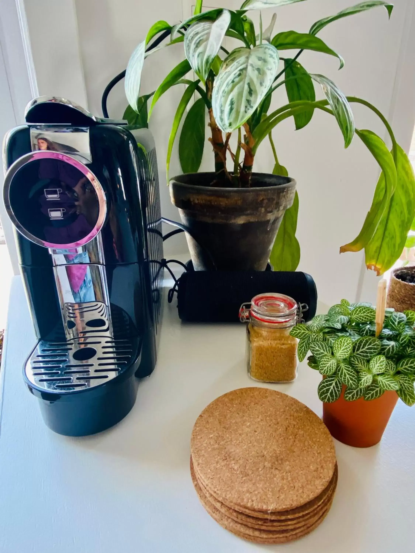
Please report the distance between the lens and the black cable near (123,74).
0.607 m.
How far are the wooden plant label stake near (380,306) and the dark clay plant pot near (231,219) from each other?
0.220 m.
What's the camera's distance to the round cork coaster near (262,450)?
0.313 m.
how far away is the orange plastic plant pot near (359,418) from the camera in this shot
0.328 m.
